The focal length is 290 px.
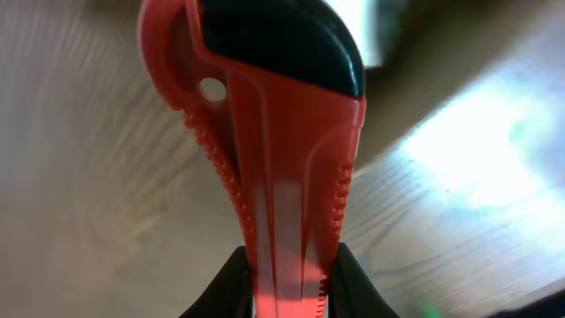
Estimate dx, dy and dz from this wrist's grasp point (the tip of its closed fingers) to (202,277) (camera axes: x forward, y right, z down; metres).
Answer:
(0.252, -0.099, 0.110)

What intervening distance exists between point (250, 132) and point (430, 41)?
0.187 m

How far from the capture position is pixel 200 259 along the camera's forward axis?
33.0 centimetres

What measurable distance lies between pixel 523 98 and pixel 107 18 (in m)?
0.309

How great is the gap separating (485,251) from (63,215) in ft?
1.473

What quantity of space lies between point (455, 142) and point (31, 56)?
0.347 meters

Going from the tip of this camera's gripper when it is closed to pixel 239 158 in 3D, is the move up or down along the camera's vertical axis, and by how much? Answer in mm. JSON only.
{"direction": "up", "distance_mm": 34}

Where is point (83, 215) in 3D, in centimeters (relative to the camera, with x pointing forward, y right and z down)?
(31.4, -22.2, 6.2)

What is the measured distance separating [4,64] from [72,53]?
6.4cm

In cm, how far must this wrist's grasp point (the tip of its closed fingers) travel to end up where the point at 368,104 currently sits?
16.0

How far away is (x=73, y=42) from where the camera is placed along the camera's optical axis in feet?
0.718

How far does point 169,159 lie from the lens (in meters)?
0.264

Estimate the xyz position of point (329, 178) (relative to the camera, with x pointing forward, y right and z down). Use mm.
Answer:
(66, 10, 4)

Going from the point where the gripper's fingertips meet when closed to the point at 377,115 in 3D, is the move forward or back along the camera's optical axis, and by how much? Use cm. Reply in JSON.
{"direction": "forward", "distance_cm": 12.9}

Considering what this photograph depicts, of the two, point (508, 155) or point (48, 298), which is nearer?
point (508, 155)

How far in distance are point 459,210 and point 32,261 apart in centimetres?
50.4

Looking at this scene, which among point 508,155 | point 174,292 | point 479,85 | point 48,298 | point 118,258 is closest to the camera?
point 479,85

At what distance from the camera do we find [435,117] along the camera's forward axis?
0.220m

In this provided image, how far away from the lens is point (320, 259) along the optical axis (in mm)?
77

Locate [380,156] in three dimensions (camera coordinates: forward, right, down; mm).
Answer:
(241, 80, -2)

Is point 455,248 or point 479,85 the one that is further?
point 455,248

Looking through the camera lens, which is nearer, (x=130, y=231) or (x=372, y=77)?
(x=372, y=77)

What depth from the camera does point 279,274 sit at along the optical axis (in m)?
0.079

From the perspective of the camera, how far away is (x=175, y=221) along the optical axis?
303mm

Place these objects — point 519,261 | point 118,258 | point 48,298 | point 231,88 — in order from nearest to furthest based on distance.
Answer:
point 231,88, point 519,261, point 118,258, point 48,298

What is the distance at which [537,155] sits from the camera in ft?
0.743

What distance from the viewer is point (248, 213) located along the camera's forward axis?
70mm
